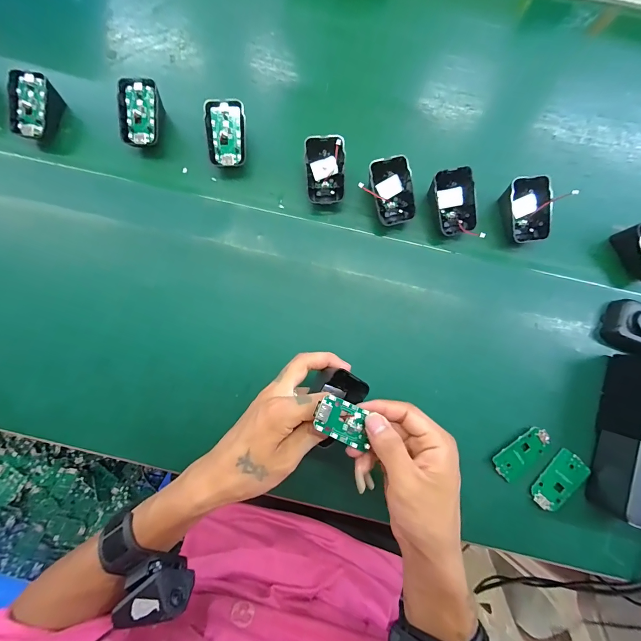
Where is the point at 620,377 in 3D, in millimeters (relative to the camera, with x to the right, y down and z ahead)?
(309, 58, 340)

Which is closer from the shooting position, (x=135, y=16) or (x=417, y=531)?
(x=417, y=531)

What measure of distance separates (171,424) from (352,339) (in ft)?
0.690

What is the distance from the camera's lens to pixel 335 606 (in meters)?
0.357

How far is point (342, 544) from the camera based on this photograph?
40.4 cm

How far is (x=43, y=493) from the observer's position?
0.637 metres

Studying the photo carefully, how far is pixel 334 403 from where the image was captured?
0.262m

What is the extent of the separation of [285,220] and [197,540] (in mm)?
407

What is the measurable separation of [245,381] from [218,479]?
11.8 centimetres

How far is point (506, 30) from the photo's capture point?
48.8cm

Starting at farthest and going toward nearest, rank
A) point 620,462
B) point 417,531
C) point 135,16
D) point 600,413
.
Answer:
1. point 135,16
2. point 600,413
3. point 620,462
4. point 417,531

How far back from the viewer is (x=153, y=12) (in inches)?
17.50

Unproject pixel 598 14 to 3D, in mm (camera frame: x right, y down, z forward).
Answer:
(416, -459, 496)

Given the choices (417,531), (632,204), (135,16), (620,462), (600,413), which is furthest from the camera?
(135,16)

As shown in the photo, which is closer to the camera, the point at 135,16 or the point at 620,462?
the point at 620,462

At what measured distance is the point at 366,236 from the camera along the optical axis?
0.406 meters

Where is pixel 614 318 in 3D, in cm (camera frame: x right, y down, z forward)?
(31.7, -0.2, 35.7)

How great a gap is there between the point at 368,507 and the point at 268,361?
179 millimetres

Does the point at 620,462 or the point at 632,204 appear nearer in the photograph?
the point at 620,462

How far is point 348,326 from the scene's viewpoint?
1.202 ft

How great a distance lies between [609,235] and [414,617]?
1.469 ft

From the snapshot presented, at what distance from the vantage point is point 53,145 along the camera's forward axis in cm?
40.4

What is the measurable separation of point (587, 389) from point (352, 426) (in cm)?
27.8
